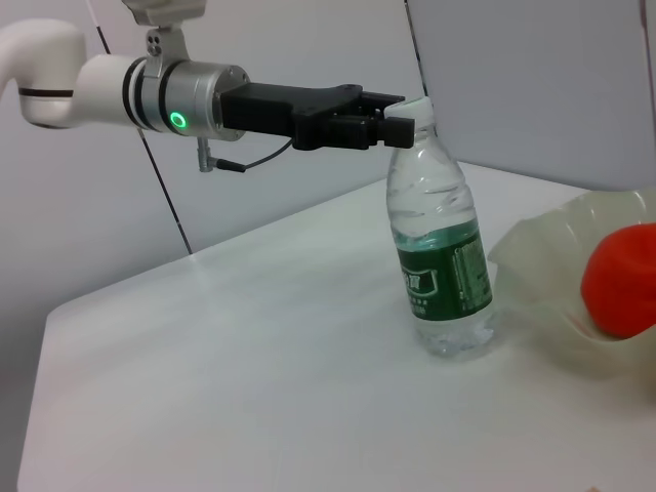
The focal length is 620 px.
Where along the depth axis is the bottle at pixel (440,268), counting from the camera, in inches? 16.4 in, roughly.
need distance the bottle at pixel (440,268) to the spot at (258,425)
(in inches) 6.6 in or so.
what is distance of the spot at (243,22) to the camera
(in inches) Its depth is about 32.4 in.
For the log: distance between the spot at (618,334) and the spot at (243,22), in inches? 24.5 in or so.
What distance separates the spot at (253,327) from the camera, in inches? The spot at (253,327) sits about 22.8 in away.
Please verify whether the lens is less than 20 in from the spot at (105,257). Nope.
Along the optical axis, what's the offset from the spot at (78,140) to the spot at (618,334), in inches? -14.5 in, approximately.
